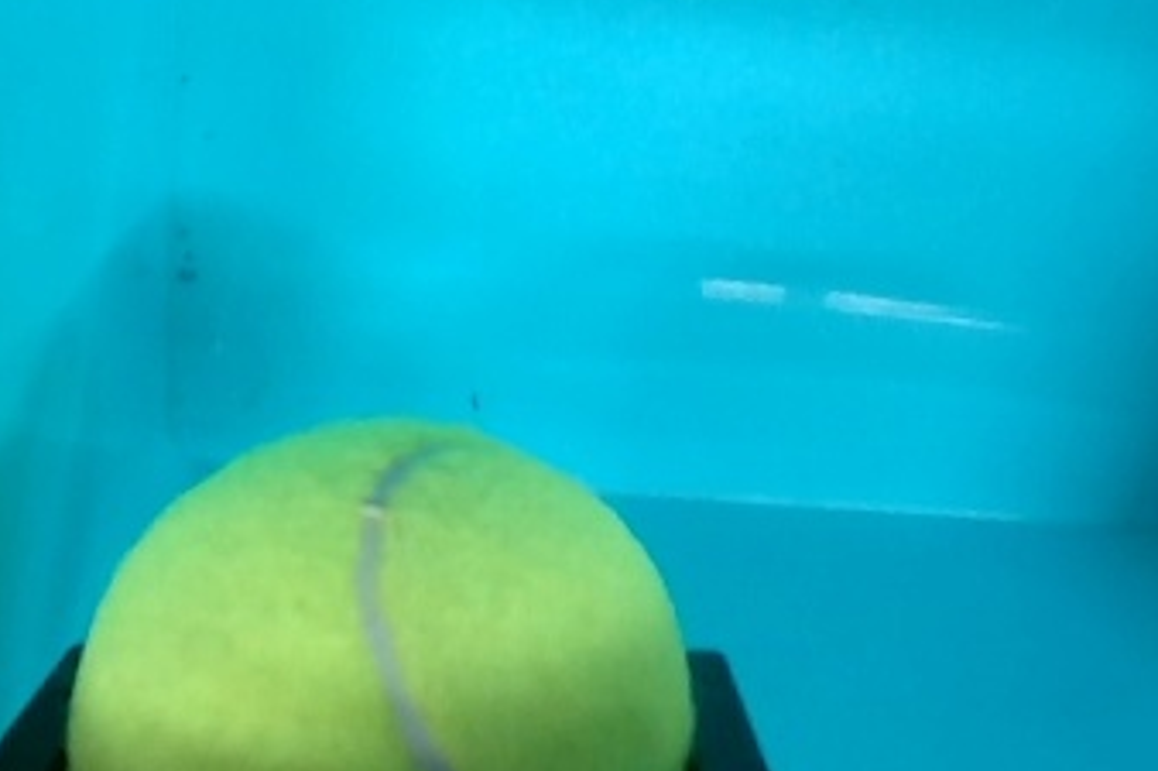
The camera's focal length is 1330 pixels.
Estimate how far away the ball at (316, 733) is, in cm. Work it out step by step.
Actual span: about 6.0 cm
Edges: (70, 733), (690, 733)
Apparent span = 690 - 70 = 620 px
Distance = focal length * actual span / apparent span = 1330 * 6.0 / 620 = 12.9 cm
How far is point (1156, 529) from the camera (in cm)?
27.4
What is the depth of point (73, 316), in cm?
18.1
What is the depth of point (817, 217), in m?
0.237
